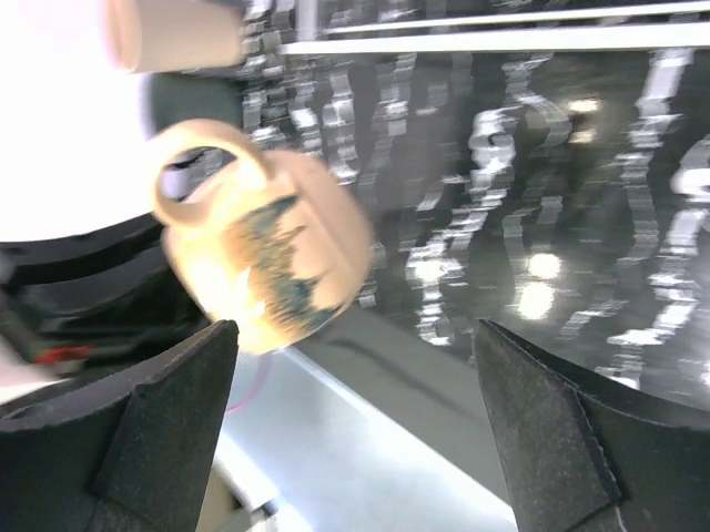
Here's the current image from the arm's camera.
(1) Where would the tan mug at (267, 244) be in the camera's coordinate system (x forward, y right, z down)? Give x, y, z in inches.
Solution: 7.7, -1.6, -0.5
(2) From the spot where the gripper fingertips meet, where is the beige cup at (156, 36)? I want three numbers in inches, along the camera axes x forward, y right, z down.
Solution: 10.4, -7.6, -9.7
